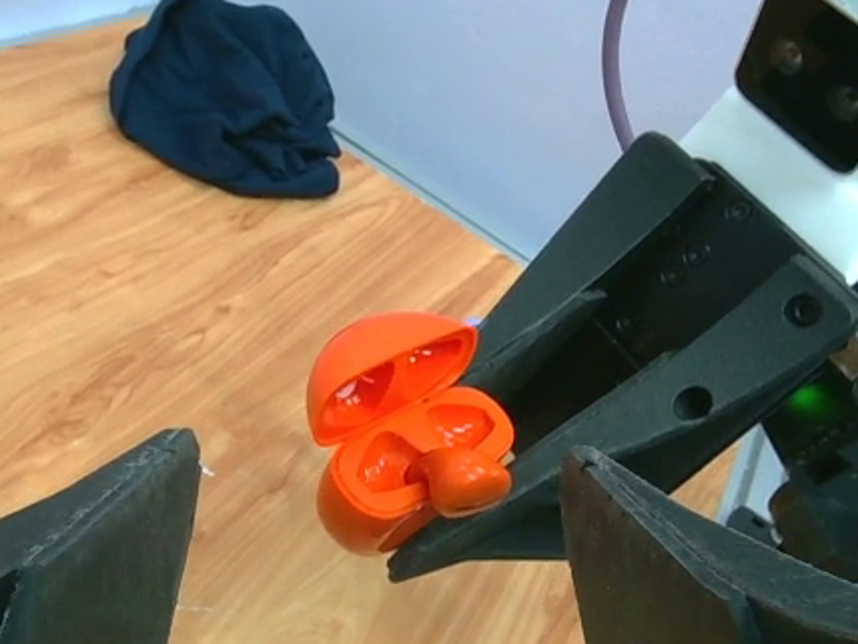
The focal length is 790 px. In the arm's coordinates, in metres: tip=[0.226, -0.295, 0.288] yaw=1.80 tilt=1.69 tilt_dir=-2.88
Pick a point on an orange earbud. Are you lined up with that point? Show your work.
Orange earbud: pixel (466, 480)
Going straight down, the gripper lands at: (354, 493)
Offset right in the picture ~ 0.021 m
Offset up in the picture ~ 0.003 m
Picture right, in the arm's axes = (cos(yaw), sin(yaw)) = (cos(1.80), sin(1.80)) = (-0.227, 0.974)
Picture up, in the arm's axes = (-sin(yaw), cos(yaw)) = (-0.974, -0.227)
Move = offset right * picture right + offset up * picture up = 0.021 * (-0.227, 0.974) + 0.003 * (-0.974, -0.227) = (-0.008, 0.020) m
Target = tip + move = (0.226, -0.295) + (-0.008, 0.020) = (0.218, -0.275) m
Distance to move = sqrt((-0.008)**2 + 0.020**2) = 0.022 m
Lined up (within 0.02 m)? 0.022 >= 0.02, so no
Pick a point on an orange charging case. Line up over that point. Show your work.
Orange charging case: pixel (415, 436)
Going straight down, the gripper lands at: (354, 493)
Offset right in the picture ~ 0.012 m
Offset up in the picture ~ 0.015 m
Picture right, in the arm's axes = (cos(yaw), sin(yaw)) = (cos(1.80), sin(1.80)) = (-0.227, 0.974)
Picture up, in the arm's axes = (-sin(yaw), cos(yaw)) = (-0.974, -0.227)
Move = offset right * picture right + offset up * picture up = 0.012 * (-0.227, 0.974) + 0.015 * (-0.974, -0.227) = (-0.017, 0.008) m
Target = tip + move = (0.226, -0.295) + (-0.017, 0.008) = (0.209, -0.287) m
Distance to move = sqrt((-0.017)**2 + 0.008**2) = 0.019 m
Lined up before the move (within 0.02 m)? 0.019 < 0.02, so yes
